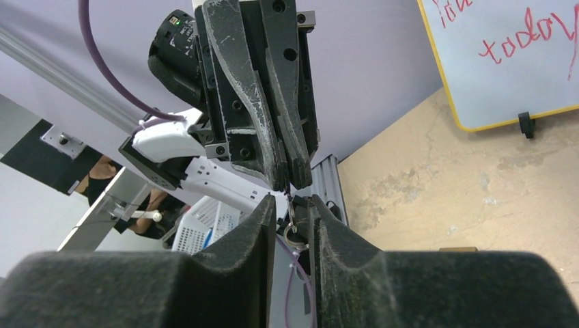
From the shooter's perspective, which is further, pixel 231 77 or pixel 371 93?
pixel 371 93

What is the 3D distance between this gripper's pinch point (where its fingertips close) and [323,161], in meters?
0.709

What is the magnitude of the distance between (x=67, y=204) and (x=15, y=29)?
240.2cm

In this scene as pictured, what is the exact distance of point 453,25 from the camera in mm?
476

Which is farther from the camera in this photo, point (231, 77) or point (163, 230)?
point (163, 230)

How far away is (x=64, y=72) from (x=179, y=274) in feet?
2.850

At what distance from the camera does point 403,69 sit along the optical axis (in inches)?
26.81

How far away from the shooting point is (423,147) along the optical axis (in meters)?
0.603

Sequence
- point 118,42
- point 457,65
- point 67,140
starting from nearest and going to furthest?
point 457,65 → point 118,42 → point 67,140

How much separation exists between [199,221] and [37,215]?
82.71 inches

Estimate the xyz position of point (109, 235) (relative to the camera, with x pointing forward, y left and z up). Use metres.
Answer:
(2.656, 1.677, -0.600)

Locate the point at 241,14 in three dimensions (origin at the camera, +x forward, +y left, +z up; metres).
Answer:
(0.170, 0.031, 0.089)

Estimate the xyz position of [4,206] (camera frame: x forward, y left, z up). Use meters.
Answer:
(2.191, 2.171, -0.277)

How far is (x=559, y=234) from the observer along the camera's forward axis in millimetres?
354

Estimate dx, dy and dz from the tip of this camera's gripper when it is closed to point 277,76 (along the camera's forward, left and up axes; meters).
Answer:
(0.005, 0.008, 0.063)

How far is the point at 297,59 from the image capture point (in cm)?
16.5

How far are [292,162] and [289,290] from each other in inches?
22.67

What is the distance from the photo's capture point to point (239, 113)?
0.184 m

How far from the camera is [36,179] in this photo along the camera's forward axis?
3.376 feet

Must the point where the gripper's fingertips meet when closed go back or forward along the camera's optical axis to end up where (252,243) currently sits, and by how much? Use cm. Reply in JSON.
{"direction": "back", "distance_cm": 6.6}

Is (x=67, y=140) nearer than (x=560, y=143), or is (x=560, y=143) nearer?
(x=560, y=143)

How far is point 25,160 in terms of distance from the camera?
3.309 ft

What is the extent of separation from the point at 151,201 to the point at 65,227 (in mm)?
1285

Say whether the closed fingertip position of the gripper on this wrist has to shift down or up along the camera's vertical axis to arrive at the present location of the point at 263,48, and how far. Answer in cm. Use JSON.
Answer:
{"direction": "up", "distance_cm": 8.3}

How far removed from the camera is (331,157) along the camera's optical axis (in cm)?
83.2

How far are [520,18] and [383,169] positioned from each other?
347mm

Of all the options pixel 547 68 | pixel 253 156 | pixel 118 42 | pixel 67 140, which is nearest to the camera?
pixel 253 156
